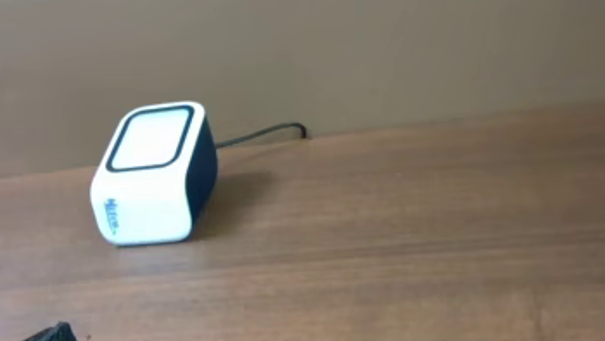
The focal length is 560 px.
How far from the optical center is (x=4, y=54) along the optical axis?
65.9 cm

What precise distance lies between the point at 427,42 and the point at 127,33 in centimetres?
32.6

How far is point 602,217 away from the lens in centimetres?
40.5

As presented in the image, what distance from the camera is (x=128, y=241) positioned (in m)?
0.512

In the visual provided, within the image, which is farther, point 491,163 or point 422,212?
point 491,163

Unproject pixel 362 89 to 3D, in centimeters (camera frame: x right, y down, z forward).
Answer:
(6.7, -9.0, 61.3)

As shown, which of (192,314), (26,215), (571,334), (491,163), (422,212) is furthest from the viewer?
(26,215)

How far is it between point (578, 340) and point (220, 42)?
0.455 m

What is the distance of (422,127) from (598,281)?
0.970 ft

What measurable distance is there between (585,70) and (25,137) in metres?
0.652

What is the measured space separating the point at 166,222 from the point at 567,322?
32.7 cm

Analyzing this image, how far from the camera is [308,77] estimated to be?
616mm

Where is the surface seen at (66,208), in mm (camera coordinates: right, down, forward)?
(-247, 39, 615)

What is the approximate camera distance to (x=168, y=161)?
501mm

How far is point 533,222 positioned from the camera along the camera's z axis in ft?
1.370

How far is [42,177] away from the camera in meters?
0.711

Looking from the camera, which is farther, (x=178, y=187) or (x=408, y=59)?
(x=408, y=59)

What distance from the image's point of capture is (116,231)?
0.510m

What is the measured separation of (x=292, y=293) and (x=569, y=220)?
21.4 centimetres

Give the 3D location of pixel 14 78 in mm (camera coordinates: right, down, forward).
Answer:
(-331, -107, 671)

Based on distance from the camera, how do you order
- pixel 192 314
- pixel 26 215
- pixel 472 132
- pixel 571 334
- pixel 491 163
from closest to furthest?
pixel 571 334 < pixel 192 314 < pixel 491 163 < pixel 472 132 < pixel 26 215

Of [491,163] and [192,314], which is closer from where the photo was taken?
[192,314]

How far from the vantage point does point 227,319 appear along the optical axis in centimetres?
39.8
